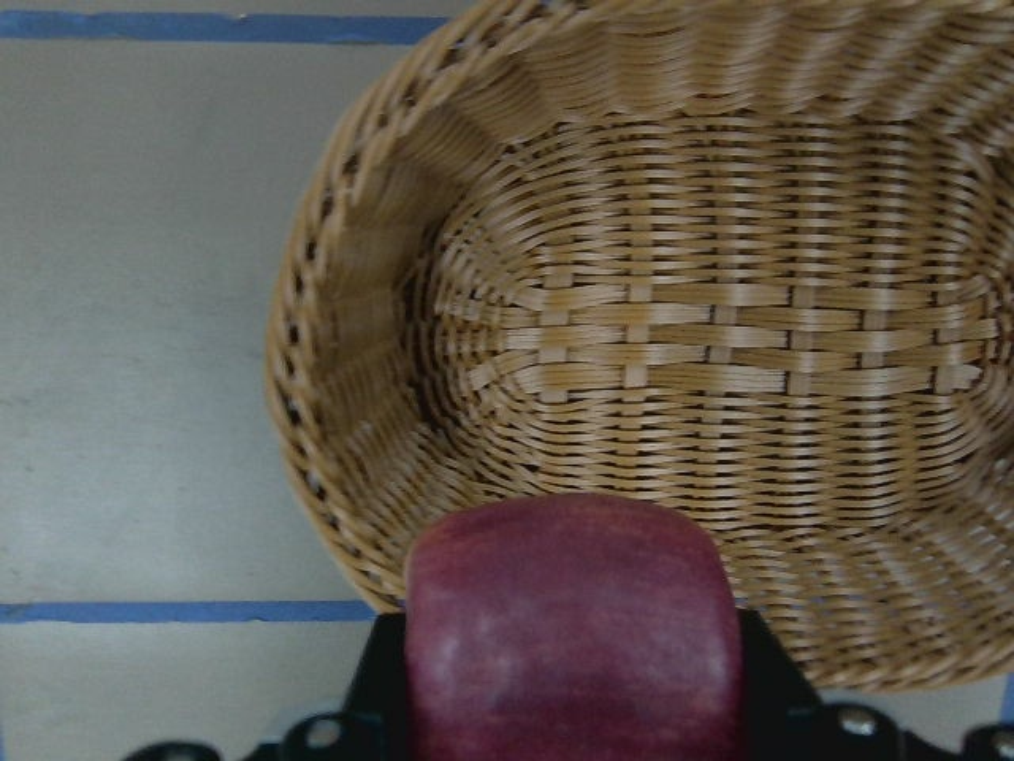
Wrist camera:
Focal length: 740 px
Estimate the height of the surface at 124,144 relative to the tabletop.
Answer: It's 0.0 centimeters up.
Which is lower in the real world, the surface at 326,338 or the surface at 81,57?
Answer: It's the surface at 81,57.
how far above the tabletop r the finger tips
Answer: I'd estimate 15.3 centimeters.
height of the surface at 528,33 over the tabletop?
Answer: It's 6.5 centimeters up.
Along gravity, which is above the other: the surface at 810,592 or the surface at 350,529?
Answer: The surface at 350,529 is higher.
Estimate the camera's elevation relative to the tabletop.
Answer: It's 29.6 centimeters up.
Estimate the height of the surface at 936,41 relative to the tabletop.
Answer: It's 4.1 centimeters up.
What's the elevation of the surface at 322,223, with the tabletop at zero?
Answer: It's 6.7 centimeters up.
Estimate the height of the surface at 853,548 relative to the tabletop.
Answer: It's 1.8 centimeters up.
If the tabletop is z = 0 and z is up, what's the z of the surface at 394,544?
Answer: It's 5.7 centimeters up.
